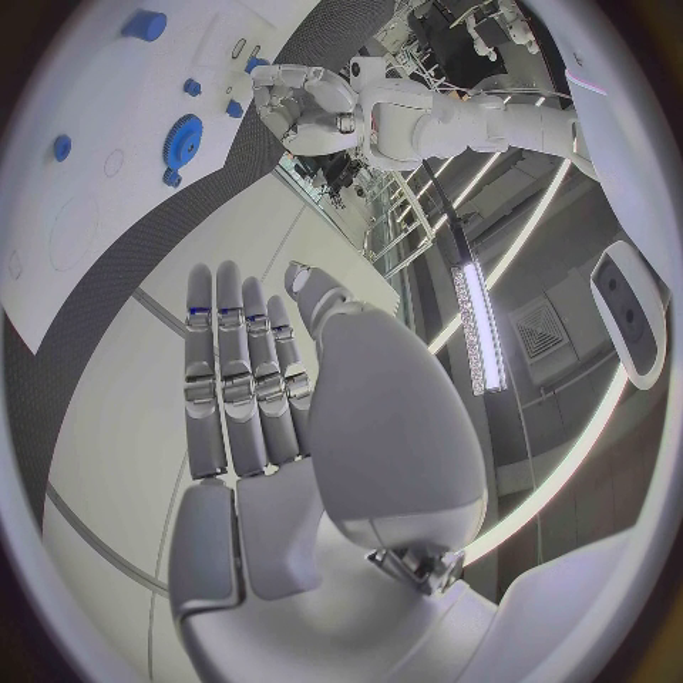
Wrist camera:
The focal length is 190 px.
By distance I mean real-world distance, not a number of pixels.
Please compute the straight-line distance between the spot at x=490, y=187 and the spot at x=374, y=298. No need to be exact.
327 centimetres
Need the closer of the spot at x=490, y=187 and the spot at x=272, y=187 to the camera.
the spot at x=272, y=187
So how far away from us is the spot at x=252, y=157 in this picture? No need to be exact.
37 centimetres
How far is the spot at x=266, y=225 to the spot at x=252, y=157? No need to be exact.
84 centimetres
